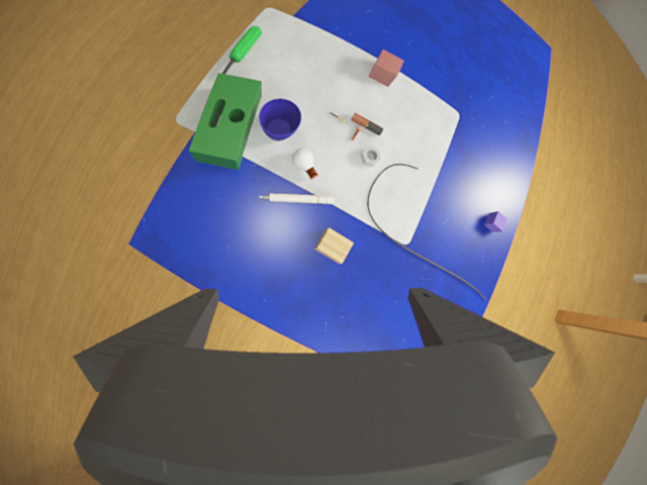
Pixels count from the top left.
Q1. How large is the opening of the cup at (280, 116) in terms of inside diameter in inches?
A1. 2.1 inches

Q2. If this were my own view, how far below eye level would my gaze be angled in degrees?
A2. 79 deg

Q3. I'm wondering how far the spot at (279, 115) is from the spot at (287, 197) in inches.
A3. 4.7 inches

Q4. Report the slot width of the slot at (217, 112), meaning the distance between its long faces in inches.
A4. 0.5 inches

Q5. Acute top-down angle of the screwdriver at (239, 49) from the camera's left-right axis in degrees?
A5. 66 deg

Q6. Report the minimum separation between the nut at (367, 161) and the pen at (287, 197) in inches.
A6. 2.7 inches

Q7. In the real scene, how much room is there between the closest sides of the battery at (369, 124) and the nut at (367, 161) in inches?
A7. 1.0 inches

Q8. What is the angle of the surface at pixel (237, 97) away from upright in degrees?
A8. 90 deg

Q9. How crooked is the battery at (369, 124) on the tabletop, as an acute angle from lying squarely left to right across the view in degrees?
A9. 25 deg

